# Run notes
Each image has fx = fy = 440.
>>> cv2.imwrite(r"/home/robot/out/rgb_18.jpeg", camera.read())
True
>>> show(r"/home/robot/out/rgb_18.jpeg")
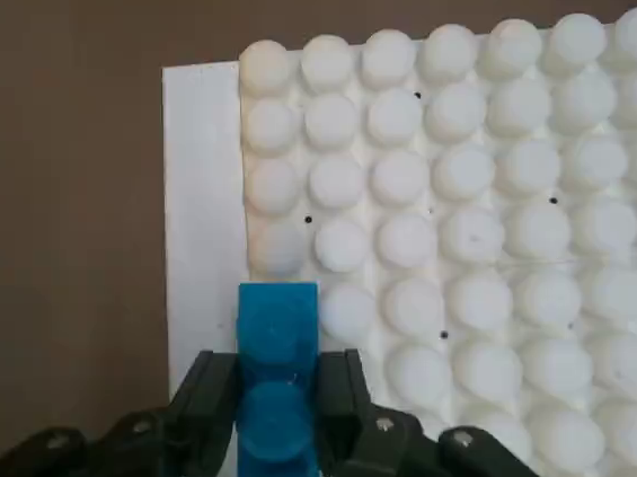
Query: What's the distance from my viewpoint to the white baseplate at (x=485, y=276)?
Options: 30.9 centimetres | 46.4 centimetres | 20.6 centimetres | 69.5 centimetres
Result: 20.6 centimetres
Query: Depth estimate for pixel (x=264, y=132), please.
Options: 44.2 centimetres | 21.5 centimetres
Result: 21.5 centimetres
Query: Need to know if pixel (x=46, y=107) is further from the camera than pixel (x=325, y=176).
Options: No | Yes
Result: Yes
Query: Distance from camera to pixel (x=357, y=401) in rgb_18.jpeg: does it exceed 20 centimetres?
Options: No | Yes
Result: No
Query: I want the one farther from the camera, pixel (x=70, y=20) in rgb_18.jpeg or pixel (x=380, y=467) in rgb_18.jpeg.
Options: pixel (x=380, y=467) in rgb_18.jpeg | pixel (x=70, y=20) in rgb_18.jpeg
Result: pixel (x=70, y=20) in rgb_18.jpeg
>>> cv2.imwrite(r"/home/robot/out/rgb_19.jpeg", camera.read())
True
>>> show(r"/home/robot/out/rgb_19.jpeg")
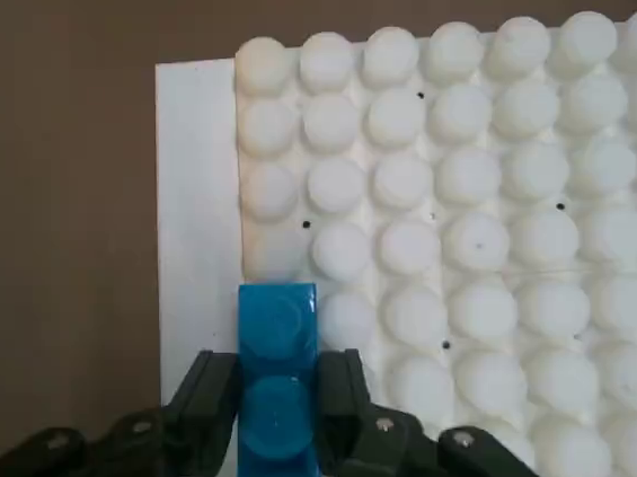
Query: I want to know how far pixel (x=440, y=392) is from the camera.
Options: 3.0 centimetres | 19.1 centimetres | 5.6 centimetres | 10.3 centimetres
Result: 19.1 centimetres
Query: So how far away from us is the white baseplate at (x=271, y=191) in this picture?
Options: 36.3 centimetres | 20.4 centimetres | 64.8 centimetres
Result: 20.4 centimetres
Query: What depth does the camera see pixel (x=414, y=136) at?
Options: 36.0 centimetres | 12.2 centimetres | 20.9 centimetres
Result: 20.9 centimetres
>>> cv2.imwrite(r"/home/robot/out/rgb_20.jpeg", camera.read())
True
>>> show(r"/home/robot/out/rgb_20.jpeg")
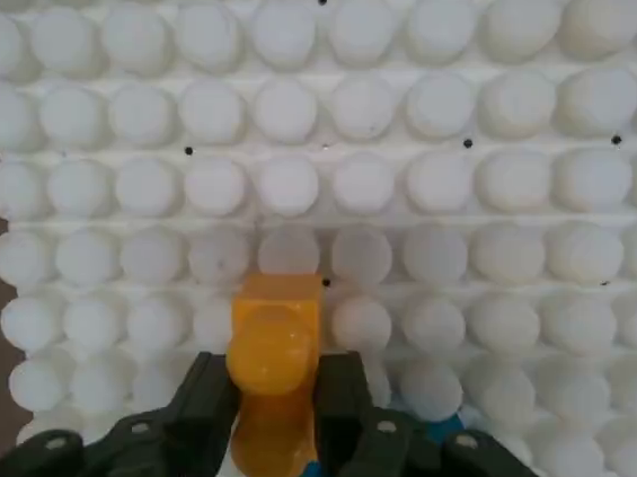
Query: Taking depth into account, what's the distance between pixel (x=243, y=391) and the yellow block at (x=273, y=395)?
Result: 0.9 centimetres
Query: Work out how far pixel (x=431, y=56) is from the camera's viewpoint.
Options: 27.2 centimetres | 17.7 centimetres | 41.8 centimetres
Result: 17.7 centimetres
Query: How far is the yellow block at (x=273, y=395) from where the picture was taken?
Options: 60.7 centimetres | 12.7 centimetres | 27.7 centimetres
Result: 12.7 centimetres
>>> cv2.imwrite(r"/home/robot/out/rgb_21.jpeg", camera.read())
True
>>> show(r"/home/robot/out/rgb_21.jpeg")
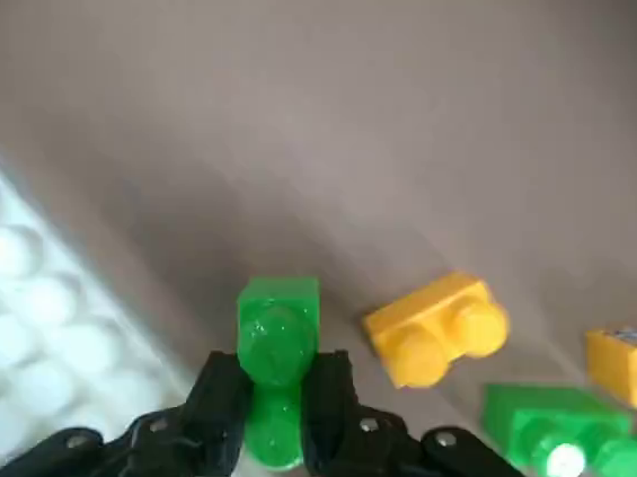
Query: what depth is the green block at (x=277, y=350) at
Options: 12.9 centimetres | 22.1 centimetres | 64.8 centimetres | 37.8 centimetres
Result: 12.9 centimetres
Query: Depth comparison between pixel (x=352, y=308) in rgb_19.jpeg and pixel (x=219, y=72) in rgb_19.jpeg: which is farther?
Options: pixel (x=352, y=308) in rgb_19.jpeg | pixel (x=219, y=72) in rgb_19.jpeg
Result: pixel (x=219, y=72) in rgb_19.jpeg
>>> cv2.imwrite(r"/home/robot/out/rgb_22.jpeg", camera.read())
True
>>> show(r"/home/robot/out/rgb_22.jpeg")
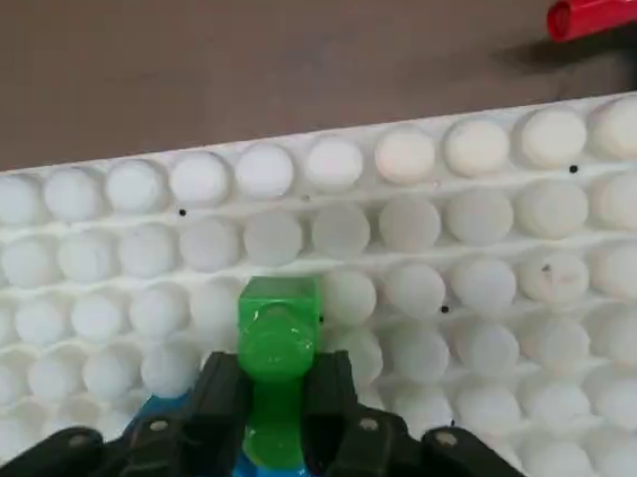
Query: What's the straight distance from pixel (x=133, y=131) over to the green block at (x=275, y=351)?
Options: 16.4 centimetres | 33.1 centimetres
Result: 16.4 centimetres
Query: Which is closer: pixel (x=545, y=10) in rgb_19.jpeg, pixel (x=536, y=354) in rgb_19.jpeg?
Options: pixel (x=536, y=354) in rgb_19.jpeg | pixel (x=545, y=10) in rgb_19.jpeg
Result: pixel (x=536, y=354) in rgb_19.jpeg
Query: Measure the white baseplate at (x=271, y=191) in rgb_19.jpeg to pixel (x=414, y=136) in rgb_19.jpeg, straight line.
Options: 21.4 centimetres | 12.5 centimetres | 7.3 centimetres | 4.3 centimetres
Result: 7.3 centimetres
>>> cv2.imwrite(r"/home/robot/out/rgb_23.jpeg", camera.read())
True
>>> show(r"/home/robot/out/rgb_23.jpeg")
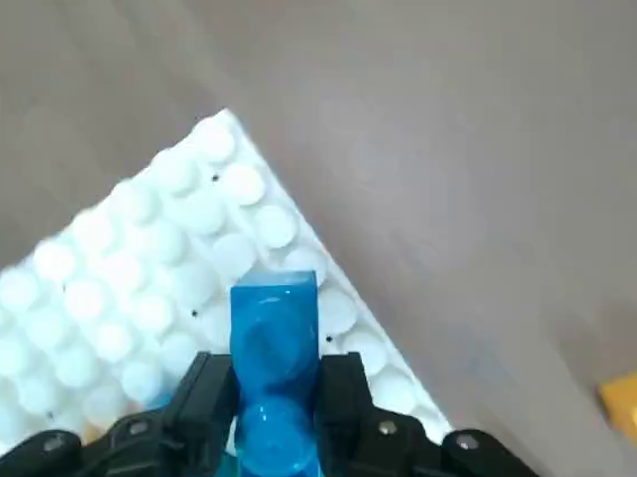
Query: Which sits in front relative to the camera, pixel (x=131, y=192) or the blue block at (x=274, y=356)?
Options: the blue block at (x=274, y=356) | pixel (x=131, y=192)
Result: the blue block at (x=274, y=356)
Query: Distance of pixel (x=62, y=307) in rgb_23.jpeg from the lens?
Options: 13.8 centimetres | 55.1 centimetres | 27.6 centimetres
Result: 27.6 centimetres
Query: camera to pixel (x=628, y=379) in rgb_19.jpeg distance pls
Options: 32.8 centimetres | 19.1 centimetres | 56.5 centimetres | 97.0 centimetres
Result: 19.1 centimetres
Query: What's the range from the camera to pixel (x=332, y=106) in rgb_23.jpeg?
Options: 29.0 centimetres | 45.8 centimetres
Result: 29.0 centimetres
